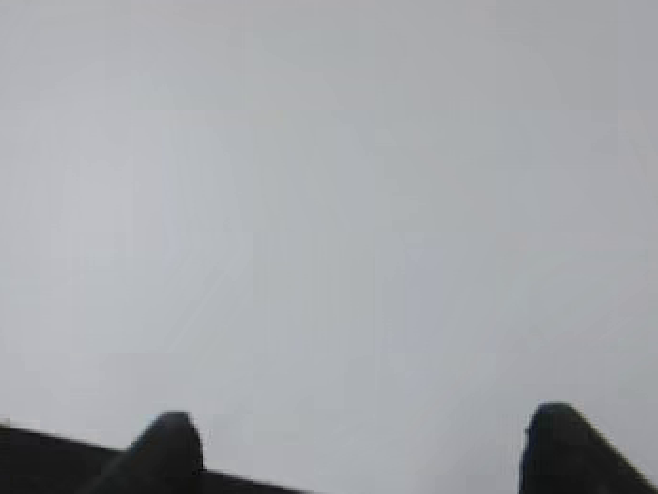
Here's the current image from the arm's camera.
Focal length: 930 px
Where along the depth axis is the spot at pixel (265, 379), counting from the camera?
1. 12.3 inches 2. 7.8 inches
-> 1. 12.3 inches
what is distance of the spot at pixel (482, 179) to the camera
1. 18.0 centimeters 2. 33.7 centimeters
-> 2. 33.7 centimeters
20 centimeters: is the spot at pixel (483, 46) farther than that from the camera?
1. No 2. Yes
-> 2. Yes
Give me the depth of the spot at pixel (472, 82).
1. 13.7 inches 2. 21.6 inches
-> 1. 13.7 inches
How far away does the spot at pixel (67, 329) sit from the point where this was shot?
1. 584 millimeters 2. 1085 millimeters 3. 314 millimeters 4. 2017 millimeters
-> 3. 314 millimeters
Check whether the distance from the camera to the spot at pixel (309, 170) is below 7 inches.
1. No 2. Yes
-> 1. No
